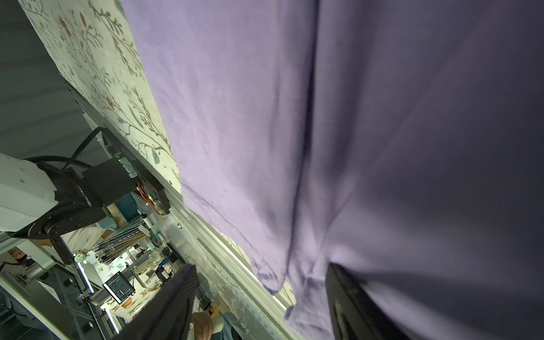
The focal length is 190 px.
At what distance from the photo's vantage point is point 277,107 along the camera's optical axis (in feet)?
0.206

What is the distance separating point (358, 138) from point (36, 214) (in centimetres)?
34.6

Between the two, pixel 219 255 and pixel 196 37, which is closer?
pixel 196 37

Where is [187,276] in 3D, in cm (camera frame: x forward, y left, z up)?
(8.5, 3.3, -4.6)

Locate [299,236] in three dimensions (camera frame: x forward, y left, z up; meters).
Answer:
(0.095, -0.019, -0.033)

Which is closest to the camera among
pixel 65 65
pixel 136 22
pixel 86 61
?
pixel 136 22

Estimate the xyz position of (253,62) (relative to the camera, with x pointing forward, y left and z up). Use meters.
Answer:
(0.059, 0.003, 0.030)

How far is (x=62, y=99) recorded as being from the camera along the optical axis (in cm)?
45.7

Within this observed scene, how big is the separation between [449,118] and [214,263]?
1.007 feet

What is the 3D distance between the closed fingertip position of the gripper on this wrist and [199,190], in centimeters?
7.9

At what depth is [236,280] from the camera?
0.251 m

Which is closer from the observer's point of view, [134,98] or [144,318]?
[144,318]

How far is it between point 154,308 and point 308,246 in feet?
0.220

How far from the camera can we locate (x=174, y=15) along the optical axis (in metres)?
0.071

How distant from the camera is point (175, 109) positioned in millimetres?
109

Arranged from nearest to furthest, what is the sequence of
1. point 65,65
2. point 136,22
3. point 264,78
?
1. point 264,78
2. point 136,22
3. point 65,65

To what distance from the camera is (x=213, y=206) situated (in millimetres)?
144

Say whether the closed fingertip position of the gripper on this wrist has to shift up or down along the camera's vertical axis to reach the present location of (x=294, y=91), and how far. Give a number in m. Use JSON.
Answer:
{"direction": "up", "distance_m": 0.071}

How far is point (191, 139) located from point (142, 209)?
68.7 cm

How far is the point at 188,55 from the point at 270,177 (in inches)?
2.23

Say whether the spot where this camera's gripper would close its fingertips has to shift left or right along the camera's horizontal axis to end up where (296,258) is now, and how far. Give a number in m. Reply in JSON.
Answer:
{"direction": "right", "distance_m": 0.020}

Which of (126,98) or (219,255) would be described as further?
(219,255)

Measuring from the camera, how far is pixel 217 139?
0.304 feet

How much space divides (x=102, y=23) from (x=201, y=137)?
119 mm

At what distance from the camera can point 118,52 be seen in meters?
0.141

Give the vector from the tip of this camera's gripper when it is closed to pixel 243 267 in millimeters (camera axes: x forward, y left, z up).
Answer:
(108, 19, -51)

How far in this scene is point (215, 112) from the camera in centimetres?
8.3
